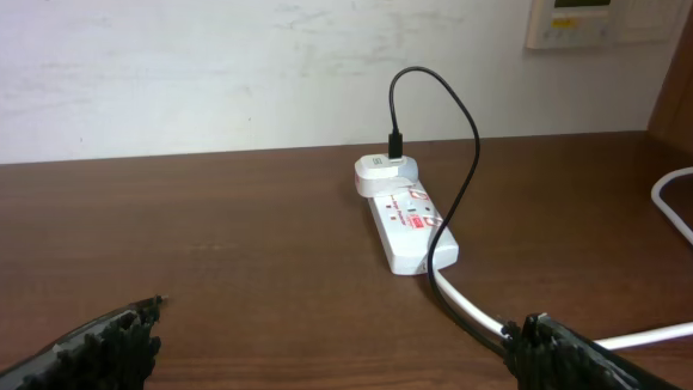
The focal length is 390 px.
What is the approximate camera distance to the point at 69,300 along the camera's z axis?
1.124 ft

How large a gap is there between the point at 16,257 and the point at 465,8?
62.5 cm

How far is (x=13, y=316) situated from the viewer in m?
0.327

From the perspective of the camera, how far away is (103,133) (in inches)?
23.00

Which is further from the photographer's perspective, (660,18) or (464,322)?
(660,18)

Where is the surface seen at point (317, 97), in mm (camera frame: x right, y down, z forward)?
(-45, -148, 587)

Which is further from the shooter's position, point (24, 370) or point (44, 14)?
point (44, 14)

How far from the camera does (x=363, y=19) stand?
53.7 cm

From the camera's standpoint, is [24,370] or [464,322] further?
[464,322]

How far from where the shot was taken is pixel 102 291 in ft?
1.156

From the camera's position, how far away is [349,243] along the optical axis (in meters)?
0.408

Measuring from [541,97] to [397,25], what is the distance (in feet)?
0.867

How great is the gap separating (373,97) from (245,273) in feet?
1.137

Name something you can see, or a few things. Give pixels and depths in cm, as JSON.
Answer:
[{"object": "control panel", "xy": [586, 1], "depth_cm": 53.6}, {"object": "socket", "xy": [406, 223], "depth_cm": 38.8}]

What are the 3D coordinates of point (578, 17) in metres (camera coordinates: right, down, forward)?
(0.329, -0.251, 0.547)

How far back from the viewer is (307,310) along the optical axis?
33.0 centimetres

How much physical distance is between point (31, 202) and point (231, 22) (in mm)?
356

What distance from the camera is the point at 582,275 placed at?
36.1cm
